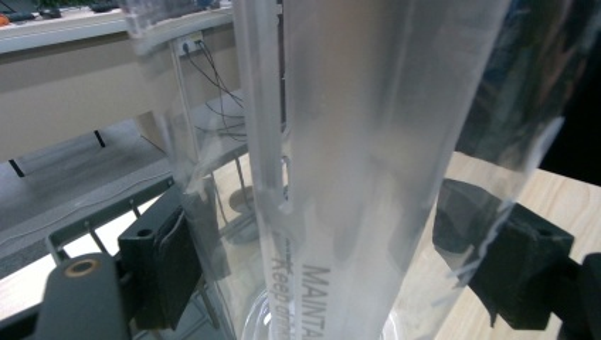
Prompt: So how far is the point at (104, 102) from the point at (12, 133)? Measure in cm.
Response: 33.1 centimeters

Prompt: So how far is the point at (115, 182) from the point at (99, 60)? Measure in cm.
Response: 62.6 centimeters

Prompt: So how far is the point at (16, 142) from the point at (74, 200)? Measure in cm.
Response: 39.3 centimeters

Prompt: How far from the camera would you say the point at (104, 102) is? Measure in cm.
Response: 131.9 centimeters

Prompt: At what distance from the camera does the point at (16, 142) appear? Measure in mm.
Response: 1170 millimeters

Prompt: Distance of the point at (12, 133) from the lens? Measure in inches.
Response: 45.4 inches

